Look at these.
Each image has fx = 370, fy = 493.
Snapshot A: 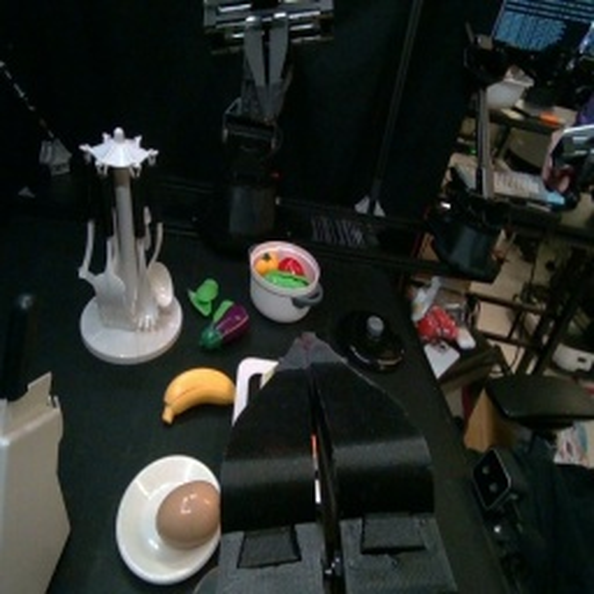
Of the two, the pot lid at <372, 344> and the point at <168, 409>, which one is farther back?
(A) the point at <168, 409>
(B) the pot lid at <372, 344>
B
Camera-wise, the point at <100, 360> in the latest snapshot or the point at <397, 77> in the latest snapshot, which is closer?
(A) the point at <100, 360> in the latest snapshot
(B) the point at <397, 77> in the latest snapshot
A
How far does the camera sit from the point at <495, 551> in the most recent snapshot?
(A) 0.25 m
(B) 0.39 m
B
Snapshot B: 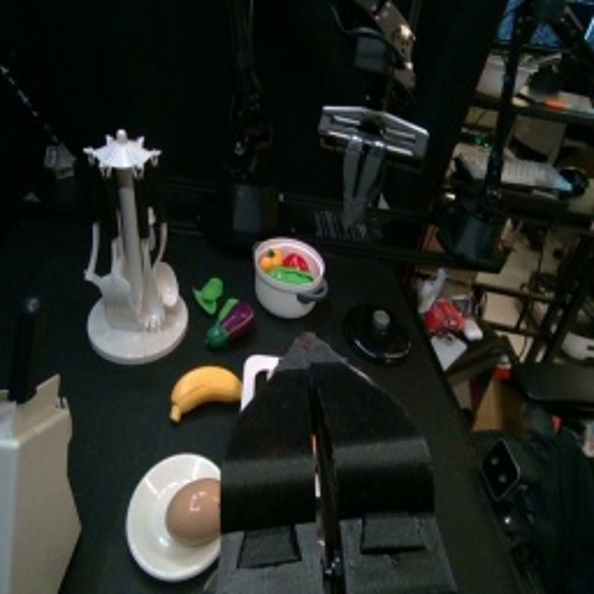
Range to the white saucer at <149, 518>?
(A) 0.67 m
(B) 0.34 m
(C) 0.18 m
B
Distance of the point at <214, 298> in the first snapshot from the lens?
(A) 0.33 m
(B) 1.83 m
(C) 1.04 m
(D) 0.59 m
D
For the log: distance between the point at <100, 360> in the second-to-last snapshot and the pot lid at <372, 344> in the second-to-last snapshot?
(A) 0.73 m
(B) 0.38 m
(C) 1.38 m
B
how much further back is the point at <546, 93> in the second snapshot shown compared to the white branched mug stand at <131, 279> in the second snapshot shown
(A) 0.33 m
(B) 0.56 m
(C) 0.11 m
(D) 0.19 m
B
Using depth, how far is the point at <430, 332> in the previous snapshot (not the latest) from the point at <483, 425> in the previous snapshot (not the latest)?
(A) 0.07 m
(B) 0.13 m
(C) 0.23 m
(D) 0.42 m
D
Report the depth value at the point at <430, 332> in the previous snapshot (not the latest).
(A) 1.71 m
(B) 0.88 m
B
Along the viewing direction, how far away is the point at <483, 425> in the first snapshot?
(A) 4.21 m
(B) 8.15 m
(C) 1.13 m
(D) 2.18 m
C
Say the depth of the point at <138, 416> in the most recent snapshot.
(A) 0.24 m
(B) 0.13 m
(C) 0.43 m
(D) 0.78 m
C
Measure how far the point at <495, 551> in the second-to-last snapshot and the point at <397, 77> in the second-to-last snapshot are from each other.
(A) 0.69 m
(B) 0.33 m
A
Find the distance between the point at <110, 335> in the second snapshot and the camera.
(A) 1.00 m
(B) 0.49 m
B
